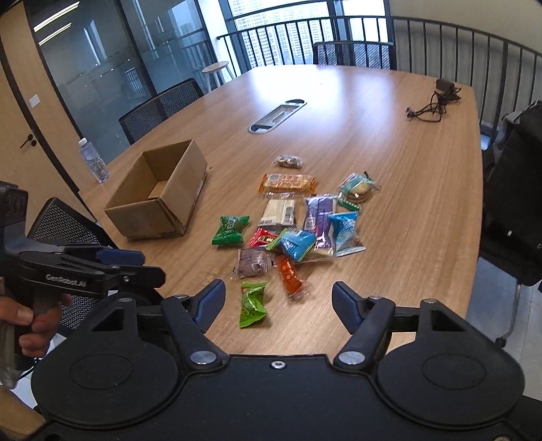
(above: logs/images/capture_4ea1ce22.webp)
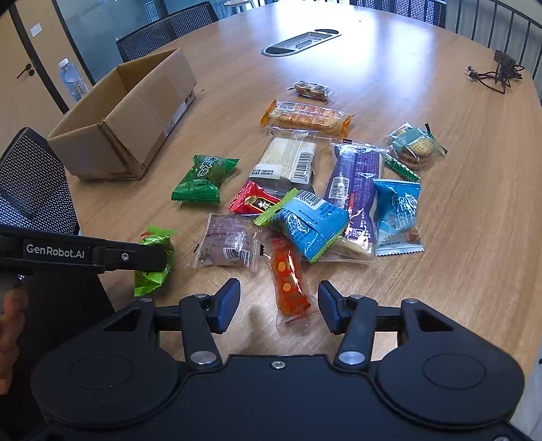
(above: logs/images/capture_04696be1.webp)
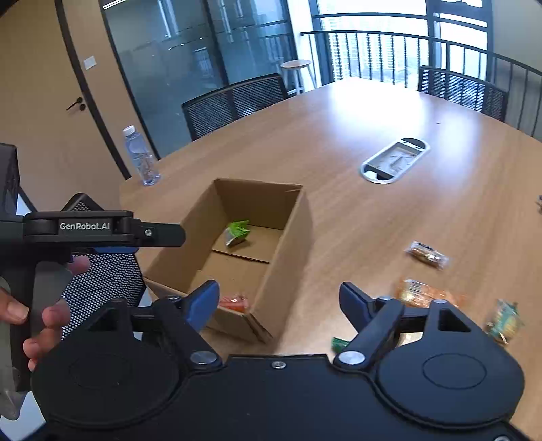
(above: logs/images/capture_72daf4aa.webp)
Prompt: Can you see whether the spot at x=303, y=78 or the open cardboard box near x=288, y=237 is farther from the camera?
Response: The spot at x=303, y=78.

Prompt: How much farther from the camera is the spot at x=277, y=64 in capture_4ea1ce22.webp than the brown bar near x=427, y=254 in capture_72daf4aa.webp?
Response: 1.783 meters.

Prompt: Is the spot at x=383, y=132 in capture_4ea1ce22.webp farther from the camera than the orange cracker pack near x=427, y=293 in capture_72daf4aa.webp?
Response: Yes.

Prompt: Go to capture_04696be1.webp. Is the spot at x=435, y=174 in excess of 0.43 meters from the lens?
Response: No.

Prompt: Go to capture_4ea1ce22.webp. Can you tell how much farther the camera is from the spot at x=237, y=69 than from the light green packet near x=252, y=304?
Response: About 2.136 meters.

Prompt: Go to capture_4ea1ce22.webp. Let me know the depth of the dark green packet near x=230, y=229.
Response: About 0.412 meters.

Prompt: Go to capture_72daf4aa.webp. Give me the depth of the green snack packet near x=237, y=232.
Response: About 0.409 meters.

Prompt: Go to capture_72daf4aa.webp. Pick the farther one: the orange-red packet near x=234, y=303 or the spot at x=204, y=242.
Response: The spot at x=204, y=242.

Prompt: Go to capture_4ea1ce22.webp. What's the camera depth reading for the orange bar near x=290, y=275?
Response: About 0.333 meters.

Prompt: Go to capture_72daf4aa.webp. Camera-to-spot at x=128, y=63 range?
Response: About 1.390 meters.

